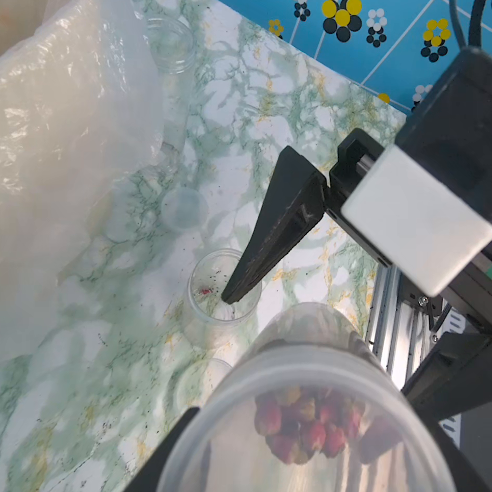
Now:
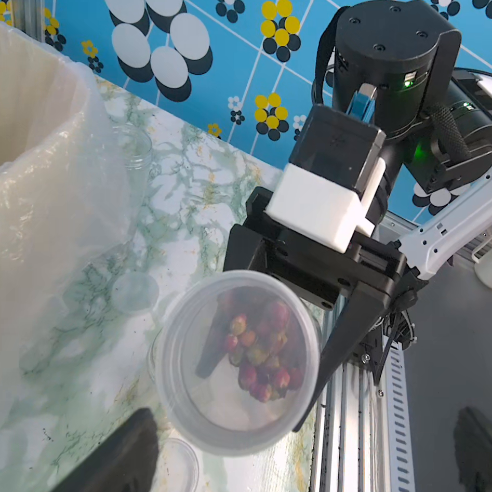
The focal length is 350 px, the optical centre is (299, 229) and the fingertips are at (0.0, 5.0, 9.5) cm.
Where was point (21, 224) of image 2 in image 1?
[13, 142]
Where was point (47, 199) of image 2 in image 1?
[46, 111]
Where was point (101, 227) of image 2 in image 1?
[123, 146]
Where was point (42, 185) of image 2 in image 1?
[36, 92]
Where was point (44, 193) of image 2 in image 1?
[41, 102]
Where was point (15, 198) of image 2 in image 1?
[0, 108]
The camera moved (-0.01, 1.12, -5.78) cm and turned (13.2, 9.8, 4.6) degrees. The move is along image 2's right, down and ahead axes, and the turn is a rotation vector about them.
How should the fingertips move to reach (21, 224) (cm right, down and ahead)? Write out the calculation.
In image 1: (13, 142)
Lens distortion: small
Without the rotation = (13, 142) rotated by (-13.2, -9.8, -4.6) degrees = (-98, 246)
Shift in x = -98 - 21 = -119 px
Pixels from centre = -98 - 299 = -397 px
Depth = (focal length × move right - pixels from centre × move ahead) / shift = (350 × (-0.01) - (-397) × (-5.78)) / (-119) = (-3.5 - 2294.66) / (-119) = -2298.16 / (-119) = 19.3 cm
Right of the camera ≈ -15.5 cm
Down from the camera ≈ -0.2 cm
From the fingertips = (right, down, depth) - fingertips = (-15.5, -0.2, 19.3) - (0.0, 5.0, 9.5) = (-15.5, -5.2, 9.8) cm
Between the fingers? no
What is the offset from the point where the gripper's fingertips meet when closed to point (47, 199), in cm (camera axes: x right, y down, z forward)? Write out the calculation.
In image 1: (46, 111)
Lens distortion: small
Without the rotation = (46, 111) rotated by (-13.2, -9.8, -4.6) degrees = (-50, 210)
Shift in x = -50 - 47 = -97 px
Pixels from centre = -50 - 299 = -349 px
Depth = (focal length × move right - pixels from centre × move ahead) / shift = (350 × (-0.01) - (-349) × (-5.78)) / (-97) = (-3.5 - 2017.22) / (-97) = -2020.72 / (-97) = 20.8 cm
Right of the camera ≈ -15.1 cm
Down from the camera ≈ -1.6 cm
From the fingertips = (right, down, depth) - fingertips = (-15.1, -1.6, 20.8) - (0.0, 5.0, 9.5) = (-15.1, -6.6, 11.3) cm
Between the fingers? no
